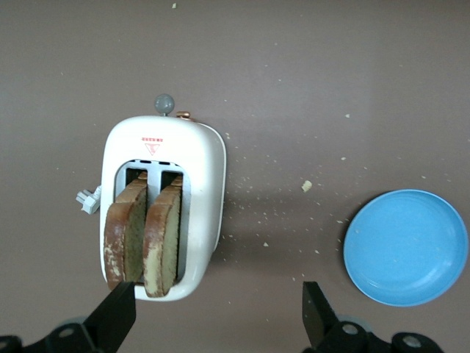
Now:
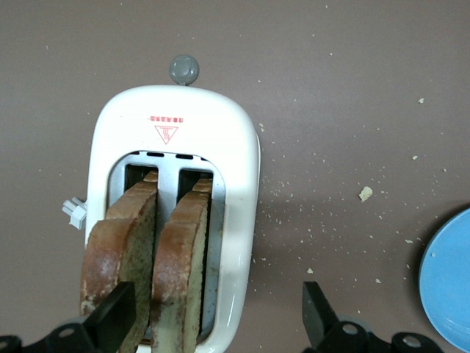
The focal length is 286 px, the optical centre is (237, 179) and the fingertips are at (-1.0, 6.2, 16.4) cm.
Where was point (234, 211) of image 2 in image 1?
[196, 198]
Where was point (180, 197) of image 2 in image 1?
[162, 189]
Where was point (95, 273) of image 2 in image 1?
[111, 232]
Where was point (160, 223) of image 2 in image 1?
[149, 206]
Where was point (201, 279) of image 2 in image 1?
[176, 242]
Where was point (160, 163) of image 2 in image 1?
[148, 167]
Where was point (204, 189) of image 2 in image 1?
[179, 183]
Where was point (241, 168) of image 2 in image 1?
[200, 170]
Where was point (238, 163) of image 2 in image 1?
[198, 167]
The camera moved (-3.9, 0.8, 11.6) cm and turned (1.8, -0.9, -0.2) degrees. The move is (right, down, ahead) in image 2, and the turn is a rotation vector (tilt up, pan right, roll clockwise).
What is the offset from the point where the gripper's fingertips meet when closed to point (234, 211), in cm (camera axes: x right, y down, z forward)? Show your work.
Same point in image 1: (196, 198)
Lens distortion: small
Without the rotation = (196, 198) rotated by (-1.8, 0.9, 0.2) degrees = (200, 207)
Shift in x = 200 - 234 = -34 px
Pixels from centre = 200 - 237 = -37 px
Depth = (focal length × move right - pixels from centre × move ahead) / shift = (286 × (-3.9) - (-37) × 11.6) / (-34) = (-1115.4 - (-429.2)) / (-34) = -686.2 / (-34) = 20.2 cm
Right of the camera = (x - centre x) × depth / focal length = (234 - 237) × 20.2 / 286 = -0.2 cm
Down from the camera = (y - centre y) × depth / focal length = (211 - 179) × 20.2 / 286 = 2.3 cm
From the fingertips = (right, down, depth) - fingertips = (-0.2, 2.3, 20.2) - (-1.0, 6.2, 16.4) = (0.8, -3.9, 3.8) cm
Is that point where the fingertips would close? no
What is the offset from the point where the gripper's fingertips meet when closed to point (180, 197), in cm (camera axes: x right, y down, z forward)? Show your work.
Same point in image 1: (162, 189)
Lens distortion: small, but there's too little parallax to triangulate reliably
Estimated depth ≈ 21.7 cm
Right of the camera = (x - centre x) × depth / focal length = (180 - 237) × 21.7 / 286 = -4.3 cm
Down from the camera = (y - centre y) × depth / focal length = (197 - 179) × 21.7 / 286 = 1.4 cm
From the fingertips = (right, down, depth) - fingertips = (-4.3, 1.4, 21.7) - (-1.0, 6.2, 16.4) = (-3.3, -4.8, 5.3) cm
Is that point where the fingertips would close? no
